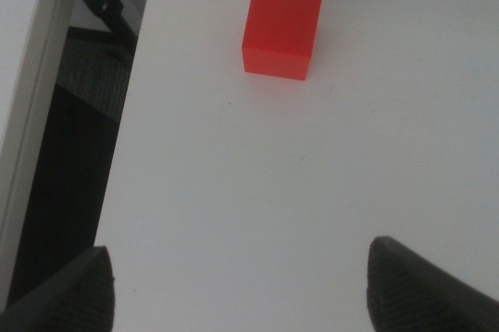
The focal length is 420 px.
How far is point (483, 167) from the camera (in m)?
0.318
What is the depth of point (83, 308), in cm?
9.8
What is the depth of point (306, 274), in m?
0.321
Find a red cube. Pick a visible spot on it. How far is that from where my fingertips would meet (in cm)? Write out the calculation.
Where the fingertips would meet: pixel (244, 274), depth ≈ 11.9 cm
Red cube: pixel (280, 28), depth ≈ 29.3 cm
Ahead = object depth - fingertip depth = 29.3 - 11.9 = 17.4 cm
Right of the fingertips ≈ 3.1 cm
Down from the fingertips ≈ -12.7 cm
Total distance = √(ahead² + right² + down²) = √(17.4² + 3.1² + (-12.7)²) = 21.8 cm
